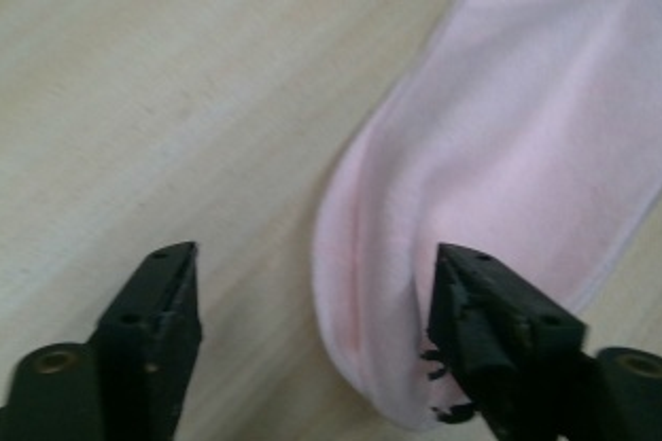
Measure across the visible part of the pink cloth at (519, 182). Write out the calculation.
Physical size ≈ 8.0 cm
Edges: (395, 89), (617, 256)
Apparent size = √((617 − 395)² + (256 − 89)²) = 278 px
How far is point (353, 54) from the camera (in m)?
0.144
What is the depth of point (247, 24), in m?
0.144
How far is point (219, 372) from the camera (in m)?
0.117
